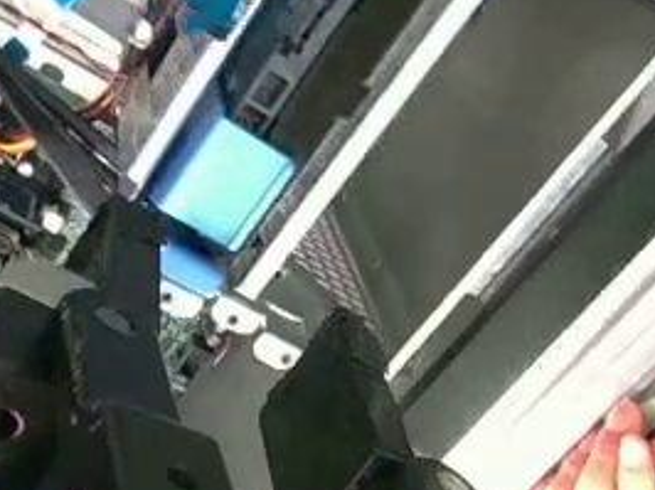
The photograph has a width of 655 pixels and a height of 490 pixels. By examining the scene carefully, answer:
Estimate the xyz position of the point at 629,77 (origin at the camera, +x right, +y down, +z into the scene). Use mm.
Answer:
(68, -37, 244)

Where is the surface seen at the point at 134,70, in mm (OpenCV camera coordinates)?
(-59, -53, 298)

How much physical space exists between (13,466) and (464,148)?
9.19 inches

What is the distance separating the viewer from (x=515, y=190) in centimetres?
27.6

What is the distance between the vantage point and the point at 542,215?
236 mm

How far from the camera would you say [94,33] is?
0.986 ft

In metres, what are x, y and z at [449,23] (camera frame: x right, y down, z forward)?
(0.025, -0.047, 0.226)

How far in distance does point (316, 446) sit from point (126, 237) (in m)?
0.04

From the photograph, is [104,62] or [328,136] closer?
[328,136]

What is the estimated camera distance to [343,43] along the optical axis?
0.23 m

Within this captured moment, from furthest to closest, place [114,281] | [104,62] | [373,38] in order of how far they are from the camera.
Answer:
[104,62]
[373,38]
[114,281]

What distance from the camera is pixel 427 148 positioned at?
0.34m

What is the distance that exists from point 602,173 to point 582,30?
7.1 centimetres

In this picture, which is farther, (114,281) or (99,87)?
(99,87)

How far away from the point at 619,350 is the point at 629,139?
0.27 m

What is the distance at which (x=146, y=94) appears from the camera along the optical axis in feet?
0.89

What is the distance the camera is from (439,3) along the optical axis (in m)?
0.23

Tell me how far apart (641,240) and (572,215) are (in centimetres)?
1.7

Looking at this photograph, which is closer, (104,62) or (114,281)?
(114,281)

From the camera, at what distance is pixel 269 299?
0.26 metres

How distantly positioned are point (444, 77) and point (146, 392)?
278 millimetres

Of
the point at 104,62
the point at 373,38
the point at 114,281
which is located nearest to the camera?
the point at 114,281

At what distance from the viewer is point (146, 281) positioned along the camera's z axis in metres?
0.13
